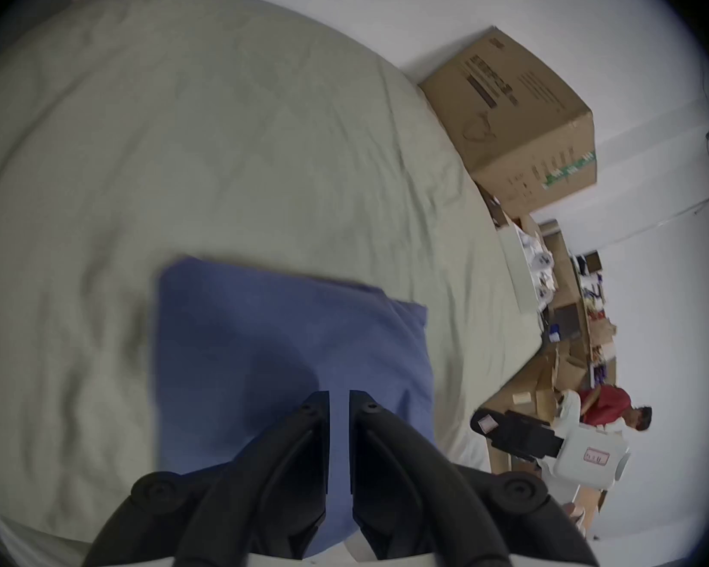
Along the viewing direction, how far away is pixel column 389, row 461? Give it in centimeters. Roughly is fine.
6 centimeters.
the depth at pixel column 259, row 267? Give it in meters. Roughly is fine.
I'd say 0.17 meters.
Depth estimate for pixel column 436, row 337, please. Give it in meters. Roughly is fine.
Maybe 0.29 meters.
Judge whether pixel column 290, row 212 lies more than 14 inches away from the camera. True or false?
false
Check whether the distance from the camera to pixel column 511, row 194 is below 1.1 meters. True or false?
true
